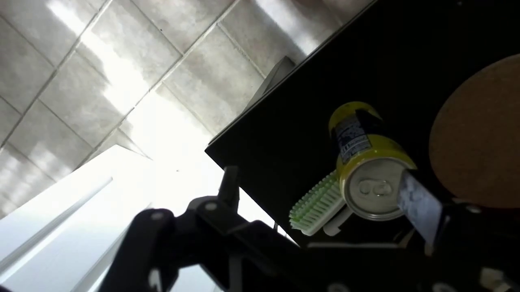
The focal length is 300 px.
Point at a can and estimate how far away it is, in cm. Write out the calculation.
Pixel: (372, 161)
Edges: (336, 167), (406, 154)
Span in the image = sqrt((406 - 336)^2 + (167 - 154)^2) = 71 px
True span ≈ 5.2 cm
Depth = focal length * true span / span in the image = 300 * 5.2 / 71 = 22.0 cm
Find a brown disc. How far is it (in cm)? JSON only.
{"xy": [475, 130], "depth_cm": 32.0}
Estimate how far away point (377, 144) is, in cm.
21.9
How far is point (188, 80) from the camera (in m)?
1.100
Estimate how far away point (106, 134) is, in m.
1.244
